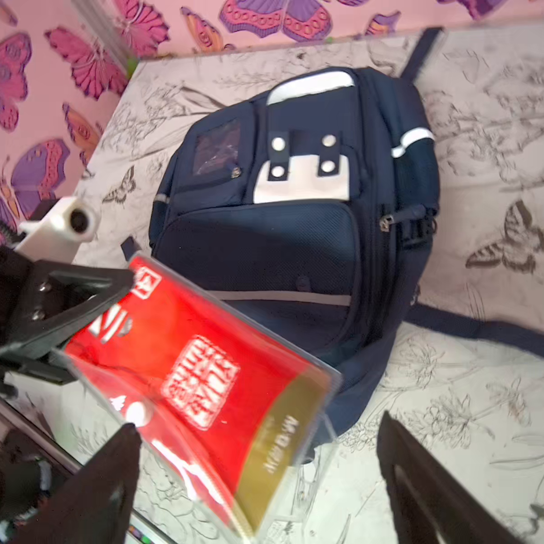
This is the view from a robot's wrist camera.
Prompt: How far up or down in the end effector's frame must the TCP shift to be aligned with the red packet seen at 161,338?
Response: down: 3.2 centimeters

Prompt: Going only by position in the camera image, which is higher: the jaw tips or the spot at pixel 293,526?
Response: the jaw tips

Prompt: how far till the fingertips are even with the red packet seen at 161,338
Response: approximately 8.6 centimeters

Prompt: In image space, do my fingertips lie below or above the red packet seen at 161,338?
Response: below

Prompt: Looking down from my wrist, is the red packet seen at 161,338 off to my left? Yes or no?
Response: yes

